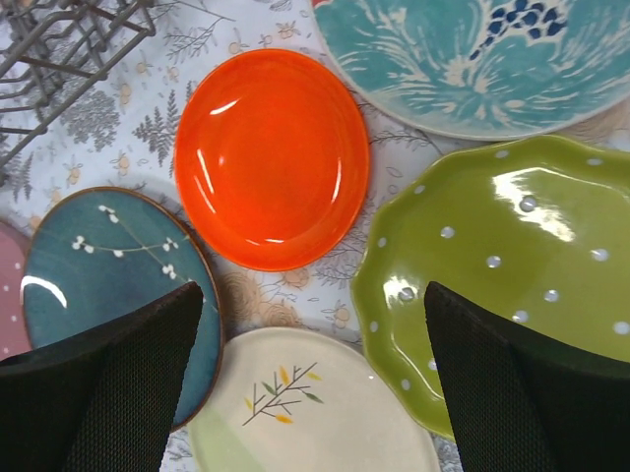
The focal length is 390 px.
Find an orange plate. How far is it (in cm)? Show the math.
Position in the image: (272, 152)
Edge pixels: (271, 49), (271, 269)
Span in pixels = 269 - 49 = 220 px
True span ~ 14.8 cm
Distance = focal length * true span / span in pixels = 390 * 14.8 / 220 = 26.2 cm
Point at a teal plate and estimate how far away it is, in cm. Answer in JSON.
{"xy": [110, 251], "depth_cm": 33.7}
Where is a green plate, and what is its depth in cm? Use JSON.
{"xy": [519, 225], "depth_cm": 22.4}
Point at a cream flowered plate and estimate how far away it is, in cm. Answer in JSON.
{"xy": [298, 402], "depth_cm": 29.9}
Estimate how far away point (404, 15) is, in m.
0.226
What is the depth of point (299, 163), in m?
0.269
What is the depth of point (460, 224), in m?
0.236
